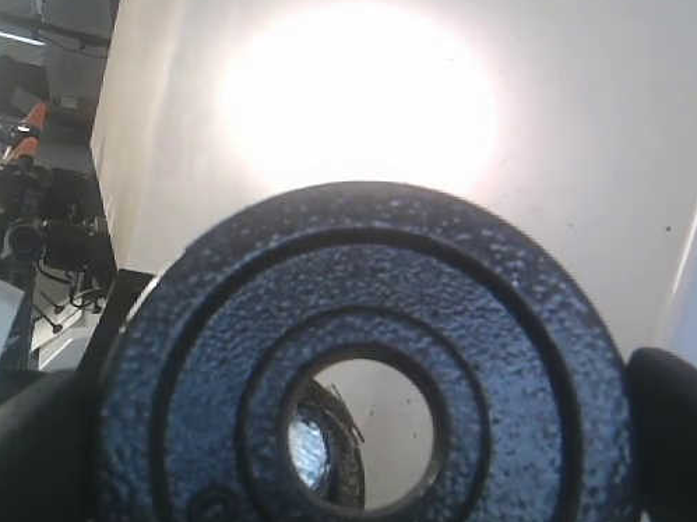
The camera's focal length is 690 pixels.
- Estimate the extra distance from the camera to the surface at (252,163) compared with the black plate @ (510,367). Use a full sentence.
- The extra depth of the surface at (252,163) over the black plate @ (510,367) is 0.388 metres.
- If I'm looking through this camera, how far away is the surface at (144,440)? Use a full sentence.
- Judging by eye, the surface at (144,440) is 0.092 metres from the camera.
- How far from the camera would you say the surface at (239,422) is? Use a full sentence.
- Seen from the camera, the surface at (239,422) lies at a depth of 0.093 metres.
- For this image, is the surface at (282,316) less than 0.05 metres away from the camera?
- No
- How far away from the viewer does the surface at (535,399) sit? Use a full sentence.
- In camera coordinates, the surface at (535,399) has a depth of 0.094 metres.
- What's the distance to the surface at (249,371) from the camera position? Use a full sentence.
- From the lens, the surface at (249,371) is about 0.094 metres away.
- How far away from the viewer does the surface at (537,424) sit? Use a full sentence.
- The distance between the camera and the surface at (537,424) comes out to 0.094 metres.
